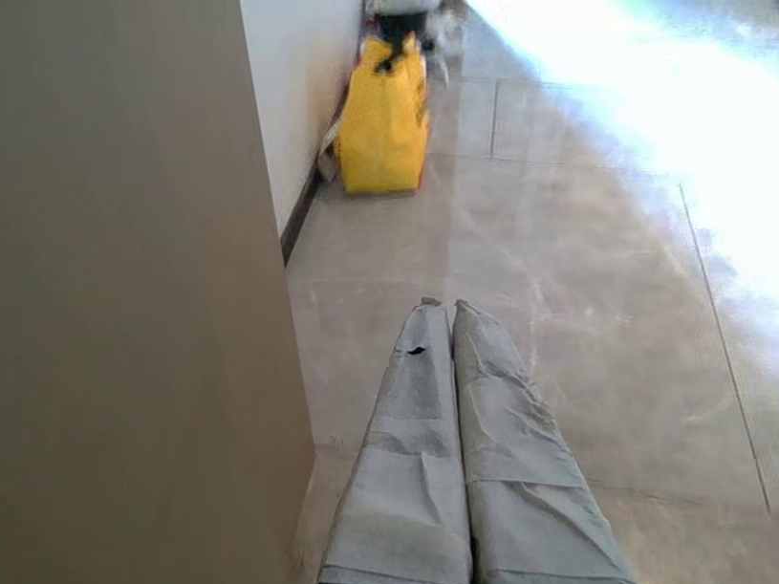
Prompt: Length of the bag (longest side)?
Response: 31.1 centimetres.

